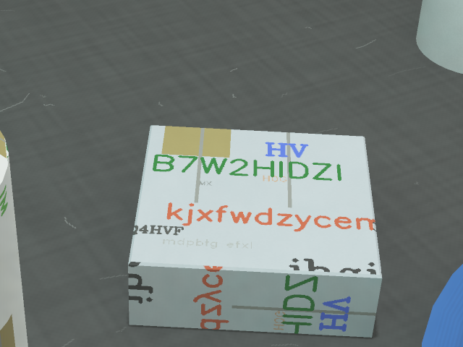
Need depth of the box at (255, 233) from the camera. 35.5 centimeters
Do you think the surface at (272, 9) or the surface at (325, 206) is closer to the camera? The surface at (325, 206)
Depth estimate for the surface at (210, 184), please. 37.6 centimeters
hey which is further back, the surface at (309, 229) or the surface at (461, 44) The surface at (461, 44)
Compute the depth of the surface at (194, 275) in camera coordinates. 34.3 centimeters
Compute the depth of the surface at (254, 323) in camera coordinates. 35.6 centimeters
